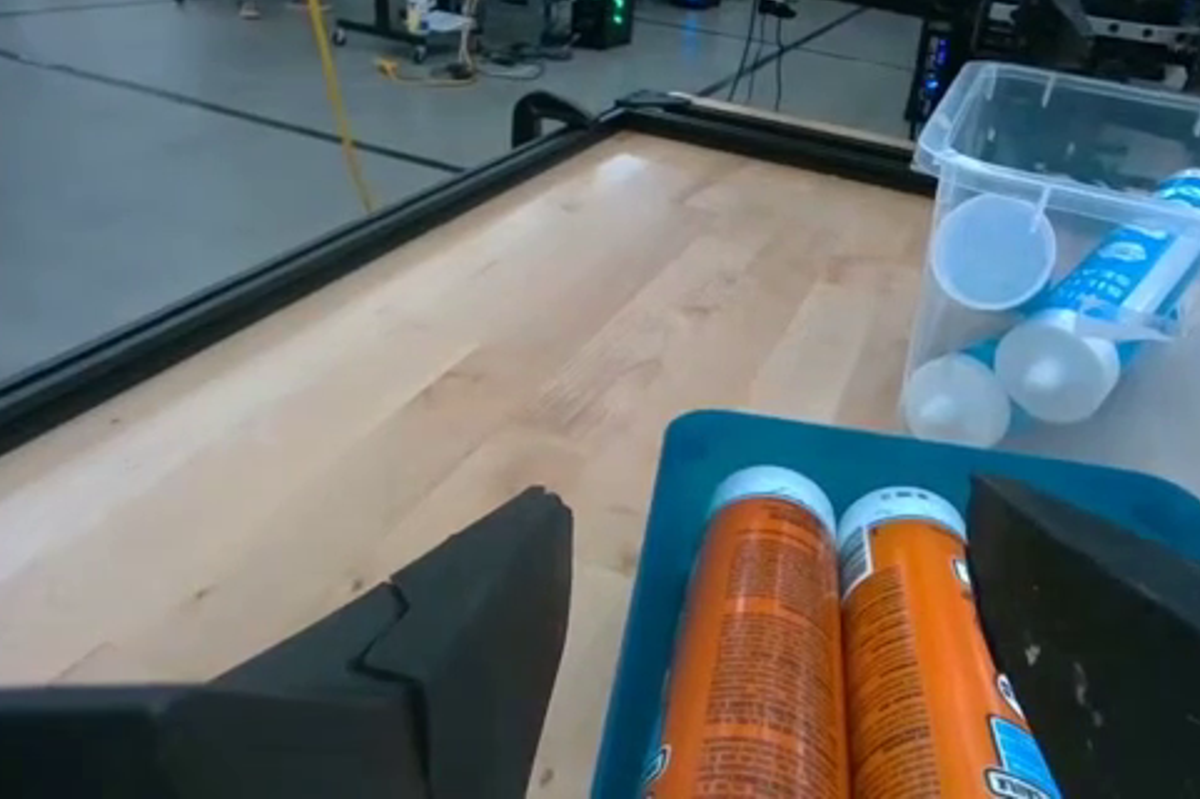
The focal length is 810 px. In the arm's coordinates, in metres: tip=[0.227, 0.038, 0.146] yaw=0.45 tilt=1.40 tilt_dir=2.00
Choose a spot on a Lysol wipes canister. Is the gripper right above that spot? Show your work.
Lysol wipes canister: at (1061, 358)
Spot straight below the gripper: below the picture
Gap right in the picture ≈ 0.152 m
Gap up in the picture ≈ 0.200 m
Picture right, in the arm's axes = (cos(yaw), sin(yaw)) = (cos(0.45), sin(0.45)) = (0.900, 0.435)
Picture up, in the arm's axes = (-sin(yaw), cos(yaw)) = (-0.435, 0.900)
Move = gap right * picture right + gap up * picture up = 0.152 * (0.900, 0.435) + 0.200 * (-0.435, 0.900) = (0.050, 0.246) m
Goal = tip + move = (0.227, 0.038) + (0.050, 0.246) = (0.277, 0.284) m
Distance to move = sqrt(0.050^2 + 0.246^2) = 0.251 m
Lined up (within 0.02 m)? 0.251 >= 0.02, so no
